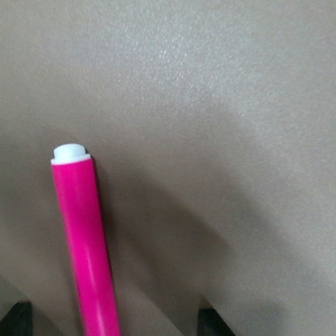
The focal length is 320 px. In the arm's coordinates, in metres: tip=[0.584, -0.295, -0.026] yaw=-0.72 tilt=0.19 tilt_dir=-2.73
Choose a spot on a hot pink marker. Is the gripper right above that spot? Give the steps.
Hot pink marker: at (85, 264)
Where the gripper would land: (116, 314)
Error right in the image ≈ -0.007 m
Error up in the image ≈ 0.042 m
Image right, in the arm's axes = (cos(yaw), sin(yaw)) = (cos(-0.72), sin(-0.72)) = (0.752, -0.659)
Image up, in the arm's axes = (-sin(yaw), cos(yaw)) = (0.659, 0.752)
Move = error right × image right + error up × image up = -0.007 × (0.752, -0.659) + 0.042 × (0.659, 0.752) = (0.022, 0.036) m
Goal = tip + move = (0.584, -0.295) + (0.022, 0.036) = (0.606, -0.259) m
Length of the move = √(0.022² + 0.036²) = 0.042 m
Lined up (within 0.02 m)? 0.042 ≥ 0.02, so no
